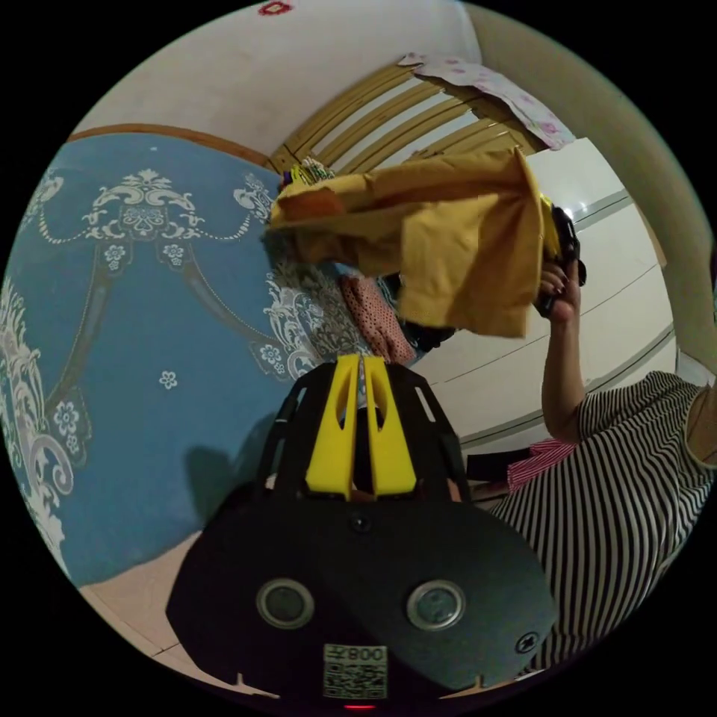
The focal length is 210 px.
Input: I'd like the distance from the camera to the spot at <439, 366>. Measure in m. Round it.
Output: about 1.7 m
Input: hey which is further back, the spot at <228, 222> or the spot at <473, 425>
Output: the spot at <473, 425>
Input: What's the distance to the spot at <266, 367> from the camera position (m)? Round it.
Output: about 0.4 m
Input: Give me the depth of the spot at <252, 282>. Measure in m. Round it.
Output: about 0.4 m
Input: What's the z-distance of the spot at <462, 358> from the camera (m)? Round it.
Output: about 1.6 m
